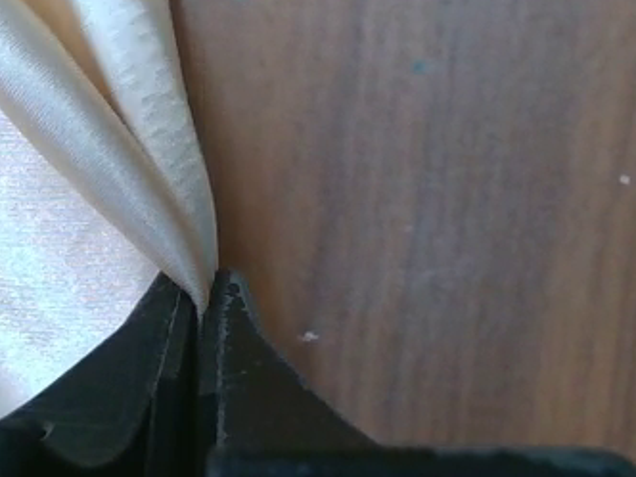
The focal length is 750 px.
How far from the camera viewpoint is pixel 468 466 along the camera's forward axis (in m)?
0.035

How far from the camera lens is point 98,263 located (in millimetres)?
159

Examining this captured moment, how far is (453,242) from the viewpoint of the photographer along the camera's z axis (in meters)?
0.174

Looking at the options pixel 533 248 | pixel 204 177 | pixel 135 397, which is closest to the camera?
pixel 135 397

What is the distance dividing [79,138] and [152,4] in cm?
3.2

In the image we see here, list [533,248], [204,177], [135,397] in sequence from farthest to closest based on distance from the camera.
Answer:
[533,248] > [204,177] > [135,397]

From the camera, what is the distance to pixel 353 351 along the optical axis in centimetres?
17.8

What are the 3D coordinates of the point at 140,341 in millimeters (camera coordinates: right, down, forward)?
(-24, 14, 102)

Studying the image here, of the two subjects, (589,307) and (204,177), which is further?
(589,307)

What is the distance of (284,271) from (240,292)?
0.044m

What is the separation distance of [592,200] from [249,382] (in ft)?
0.366

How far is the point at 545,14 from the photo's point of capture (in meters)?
0.162

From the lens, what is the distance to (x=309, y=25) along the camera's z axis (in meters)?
0.159

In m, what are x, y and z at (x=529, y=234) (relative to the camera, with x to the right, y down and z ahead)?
(0.047, -0.001, 0.174)

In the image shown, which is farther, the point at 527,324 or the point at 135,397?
the point at 527,324

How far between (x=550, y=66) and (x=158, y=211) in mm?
91

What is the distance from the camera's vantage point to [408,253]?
173 millimetres

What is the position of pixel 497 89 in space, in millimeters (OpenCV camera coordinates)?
(39, -33, 166)

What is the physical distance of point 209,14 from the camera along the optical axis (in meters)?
0.157

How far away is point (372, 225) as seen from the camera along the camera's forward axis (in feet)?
0.562

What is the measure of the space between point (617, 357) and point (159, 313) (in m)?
0.117

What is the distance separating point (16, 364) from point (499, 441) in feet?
0.373
